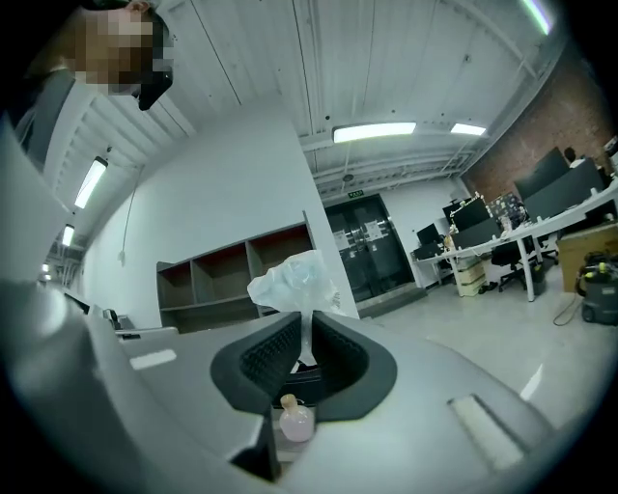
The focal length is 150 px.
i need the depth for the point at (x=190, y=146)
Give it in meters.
1.01m
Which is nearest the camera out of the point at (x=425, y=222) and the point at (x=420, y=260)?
the point at (x=420, y=260)
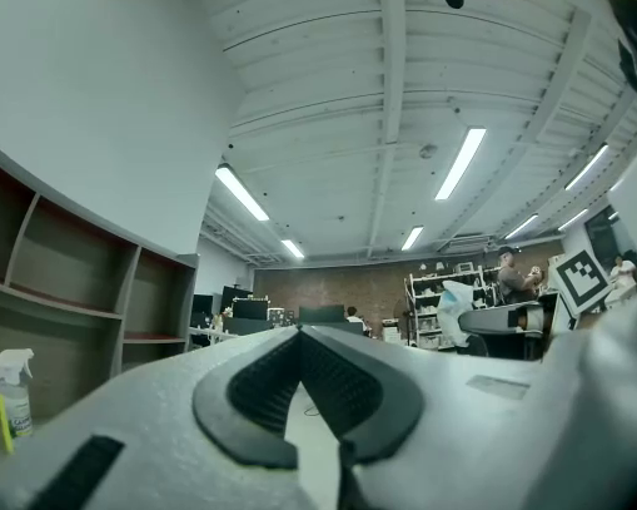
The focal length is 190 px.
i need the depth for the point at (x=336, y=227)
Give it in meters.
3.99m
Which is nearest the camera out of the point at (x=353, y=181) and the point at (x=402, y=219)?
the point at (x=353, y=181)
